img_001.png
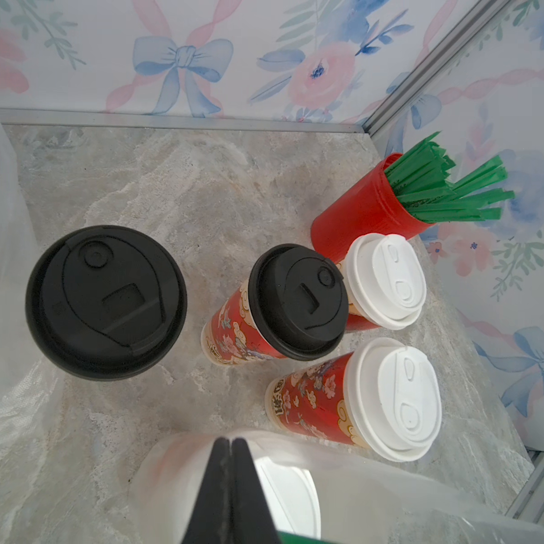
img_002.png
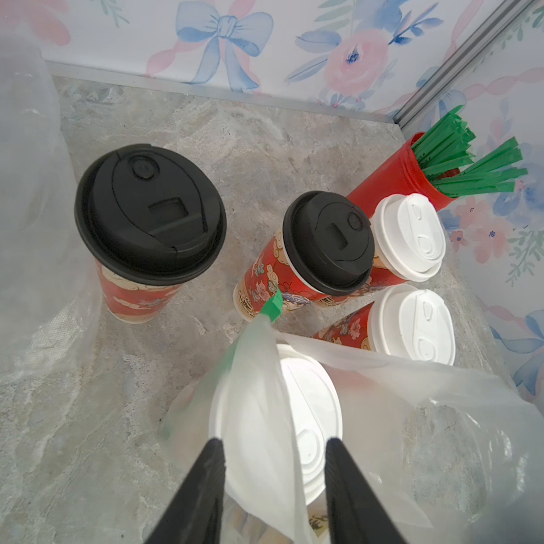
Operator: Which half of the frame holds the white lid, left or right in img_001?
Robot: right
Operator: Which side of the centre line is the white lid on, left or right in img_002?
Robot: right
